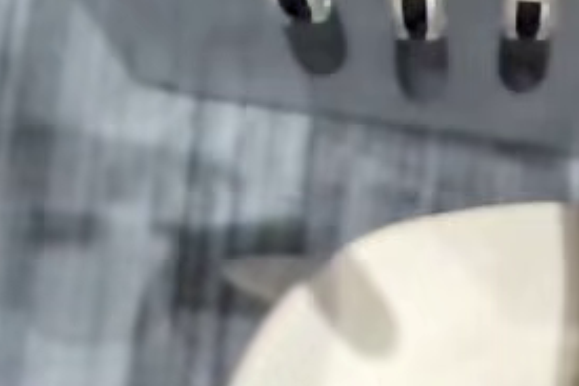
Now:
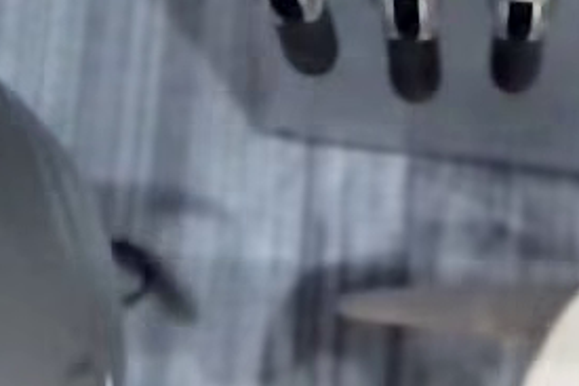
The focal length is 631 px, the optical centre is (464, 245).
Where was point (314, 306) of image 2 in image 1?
[198, 270]
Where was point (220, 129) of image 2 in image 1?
[95, 79]
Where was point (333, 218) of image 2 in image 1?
[223, 177]
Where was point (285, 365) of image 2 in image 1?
[161, 330]
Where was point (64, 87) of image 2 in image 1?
out of view
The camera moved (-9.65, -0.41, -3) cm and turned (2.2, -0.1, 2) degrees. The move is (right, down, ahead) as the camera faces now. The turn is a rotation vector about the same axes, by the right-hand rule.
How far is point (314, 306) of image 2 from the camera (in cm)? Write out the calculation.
Match in image 1: (198, 270)
Lens distortion: small
Without the rotation = (198, 270) rotated by (-2.2, 0.1, -2) degrees = (200, 304)
Parallax in x = 200 - 314 = -114 px
Pixels from centre = 200 - 464 = -264 px
Depth = (focal length * move right - pixels from centre * move ahead) / parallax = (631 * (-9.65) - (-264) * (-3)) / (-114) = (-6089.15 - 792) / (-114) = -6881.15 / (-114) = 60.4 cm
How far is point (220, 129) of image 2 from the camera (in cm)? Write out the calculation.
Match in image 1: (95, 79)
Lens distortion: small
Without the rotation = (95, 79) rotated by (-2.2, 0.1, -2) degrees = (95, 118)
Parallax in x = 95 - 220 = -125 px
Pixels from centre = 95 - 464 = -369 px
Depth = (focal length * move right - pixels from centre * move ahead) / parallax = (631 * (-9.65) - (-369) * (-3)) / (-125) = (-6089.15 - 1107) / (-125) = -7196.15 / (-125) = 57.6 cm
